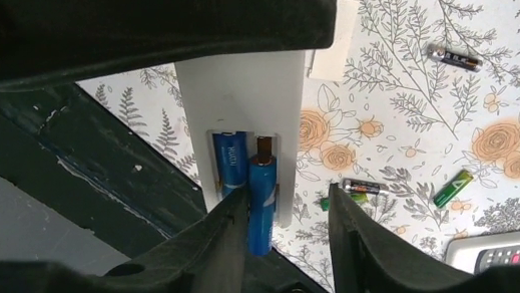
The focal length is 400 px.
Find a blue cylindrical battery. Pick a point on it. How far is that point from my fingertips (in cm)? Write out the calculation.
Where the fingertips would meet: at (288, 195), depth ≈ 14.9 cm
Blue cylindrical battery: at (229, 145), depth ≈ 13.1 cm
Ahead = object depth − fingertip depth = 13.1 − 14.9 = -1.8 cm
Right of the fingertips ≈ -1.9 cm
Down from the fingertips ≈ -1.9 cm
Distance = √(ahead² + right² + down²) = √((-1.8)² + (-1.9)² + (-1.9)²) = 3.2 cm
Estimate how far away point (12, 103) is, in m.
0.299
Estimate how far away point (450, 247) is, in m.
0.418
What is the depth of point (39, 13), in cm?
8.1
